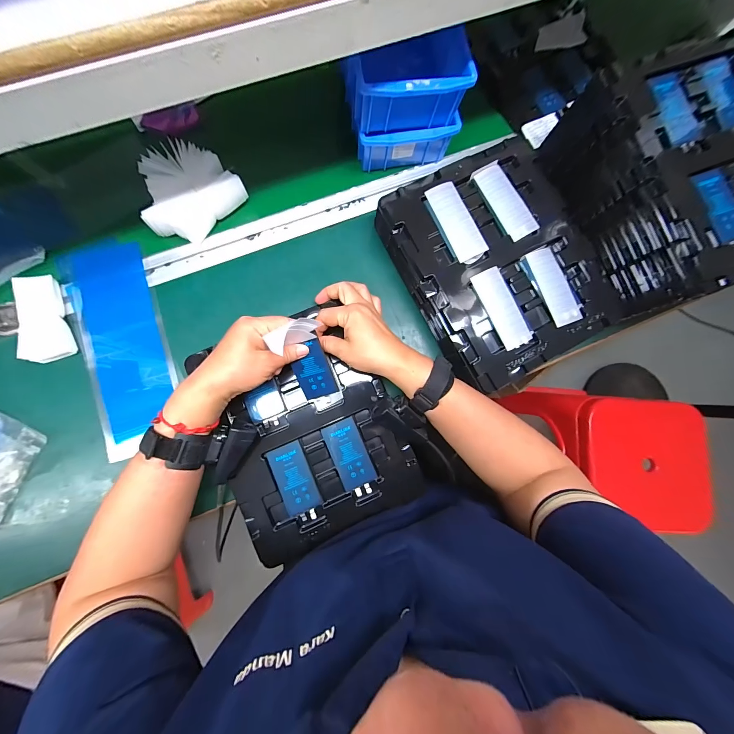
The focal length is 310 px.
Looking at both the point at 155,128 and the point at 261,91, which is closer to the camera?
the point at 155,128

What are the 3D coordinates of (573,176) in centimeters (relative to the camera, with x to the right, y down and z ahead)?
(27.6, -25.6, 41.7)

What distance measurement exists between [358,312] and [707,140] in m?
0.44

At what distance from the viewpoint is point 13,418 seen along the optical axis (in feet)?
1.22

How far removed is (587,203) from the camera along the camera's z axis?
41.0cm

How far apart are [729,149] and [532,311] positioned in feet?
0.87

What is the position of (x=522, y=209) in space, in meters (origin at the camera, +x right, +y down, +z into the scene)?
(0.199, -0.202, 0.398)

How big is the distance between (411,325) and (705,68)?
0.44 metres

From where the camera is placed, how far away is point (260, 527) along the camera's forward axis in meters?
0.37

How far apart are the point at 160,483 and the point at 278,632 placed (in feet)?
0.55

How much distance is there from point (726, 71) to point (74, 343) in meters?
0.83

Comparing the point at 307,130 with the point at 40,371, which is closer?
the point at 40,371

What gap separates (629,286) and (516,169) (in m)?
0.21

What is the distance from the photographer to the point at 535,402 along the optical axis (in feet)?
2.82

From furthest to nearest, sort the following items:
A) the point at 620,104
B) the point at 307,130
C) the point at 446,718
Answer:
the point at 307,130
the point at 620,104
the point at 446,718

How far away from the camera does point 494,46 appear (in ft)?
1.56

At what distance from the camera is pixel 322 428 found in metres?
0.40

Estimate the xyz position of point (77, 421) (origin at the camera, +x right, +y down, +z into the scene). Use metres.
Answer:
(-0.356, 0.067, 0.383)

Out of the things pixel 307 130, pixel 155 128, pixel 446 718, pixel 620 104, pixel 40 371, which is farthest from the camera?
pixel 307 130

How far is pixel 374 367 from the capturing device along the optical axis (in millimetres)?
352

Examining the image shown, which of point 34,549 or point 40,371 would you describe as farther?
point 34,549

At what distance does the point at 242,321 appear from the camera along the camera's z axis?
1.049 ft

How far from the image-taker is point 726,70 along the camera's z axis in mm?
359
